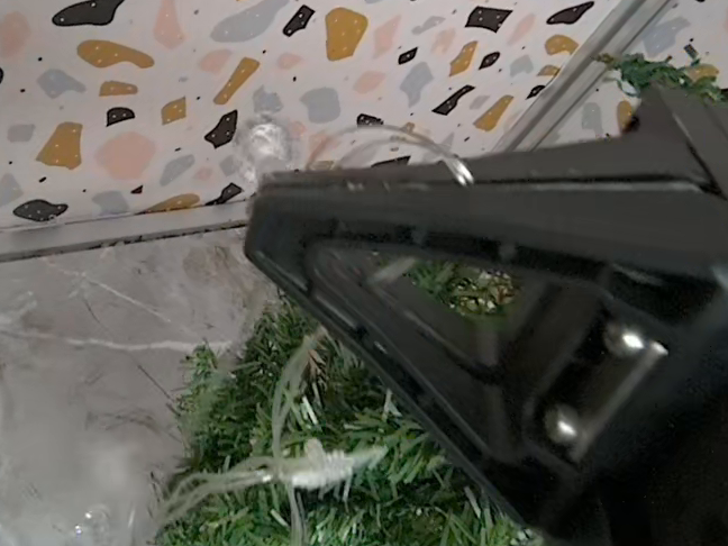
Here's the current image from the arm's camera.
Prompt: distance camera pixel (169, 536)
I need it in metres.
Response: It's roughly 0.343m from the lens.

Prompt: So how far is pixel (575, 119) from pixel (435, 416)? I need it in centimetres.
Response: Around 77.6cm, point to point.

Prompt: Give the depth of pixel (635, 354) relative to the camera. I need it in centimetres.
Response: Roughly 14.1cm.

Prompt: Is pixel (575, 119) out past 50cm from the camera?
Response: Yes.

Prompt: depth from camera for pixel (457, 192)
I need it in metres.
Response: I'd say 0.141m.

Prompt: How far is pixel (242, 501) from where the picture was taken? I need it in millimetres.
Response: 321mm from the camera.

